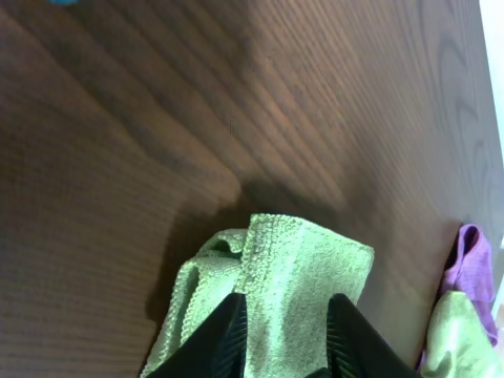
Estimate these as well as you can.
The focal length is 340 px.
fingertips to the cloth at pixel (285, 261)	8.2 centimetres
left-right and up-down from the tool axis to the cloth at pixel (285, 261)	0.1 centimetres right, then 4.0 centimetres down
